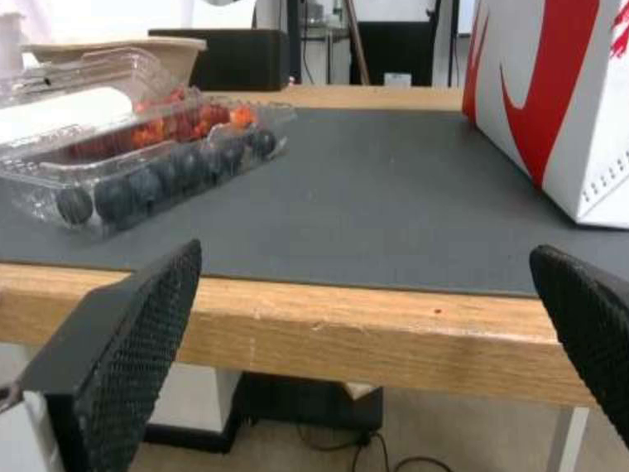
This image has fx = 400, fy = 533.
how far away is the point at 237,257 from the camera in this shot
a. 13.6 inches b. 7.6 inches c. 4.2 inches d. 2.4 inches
b
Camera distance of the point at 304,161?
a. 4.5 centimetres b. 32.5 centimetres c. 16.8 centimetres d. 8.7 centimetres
b
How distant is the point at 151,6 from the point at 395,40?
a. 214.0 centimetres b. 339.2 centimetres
a
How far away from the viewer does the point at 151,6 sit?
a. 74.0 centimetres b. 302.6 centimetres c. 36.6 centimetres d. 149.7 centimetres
a
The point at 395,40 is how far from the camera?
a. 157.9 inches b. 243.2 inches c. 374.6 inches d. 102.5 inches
d
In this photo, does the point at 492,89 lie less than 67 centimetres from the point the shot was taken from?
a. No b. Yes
b
